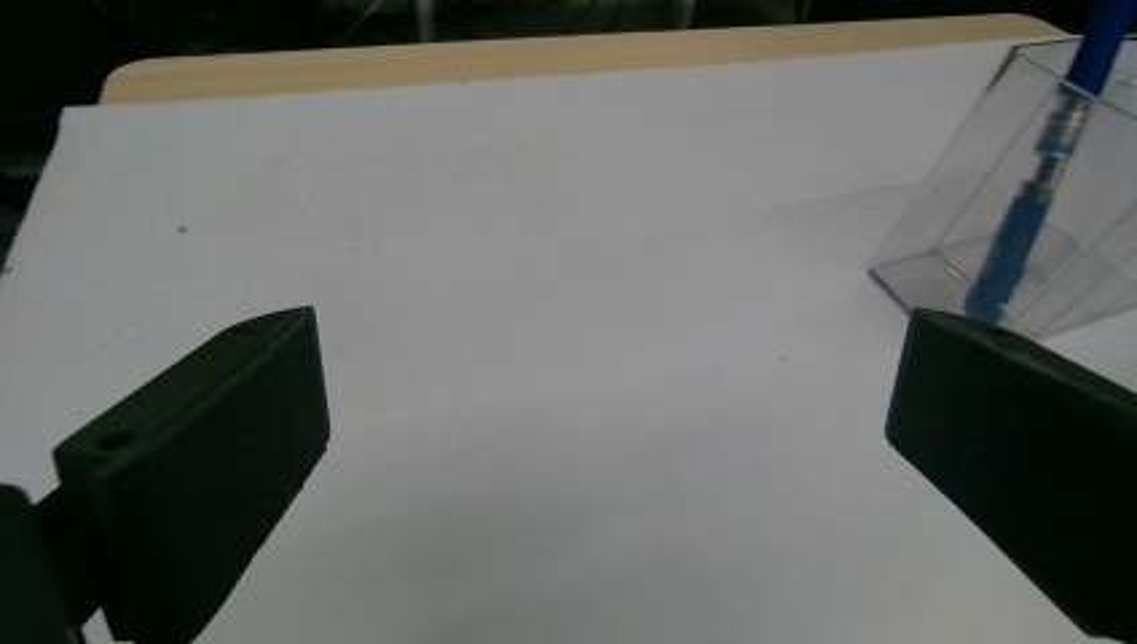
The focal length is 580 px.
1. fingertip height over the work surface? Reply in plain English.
The fingertips are 9.1 cm off the work surface.
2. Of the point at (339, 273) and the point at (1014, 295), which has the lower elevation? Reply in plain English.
The one that's lower is the point at (339, 273).
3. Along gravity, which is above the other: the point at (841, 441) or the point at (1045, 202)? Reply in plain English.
The one that's higher is the point at (1045, 202).
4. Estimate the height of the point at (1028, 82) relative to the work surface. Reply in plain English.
Measured up from the work surface, the point at (1028, 82) is at 9.8 cm.
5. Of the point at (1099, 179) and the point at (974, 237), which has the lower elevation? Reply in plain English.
The one that's lower is the point at (974, 237).
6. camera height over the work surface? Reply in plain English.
The lens's height over the work surface is 17.6 cm.
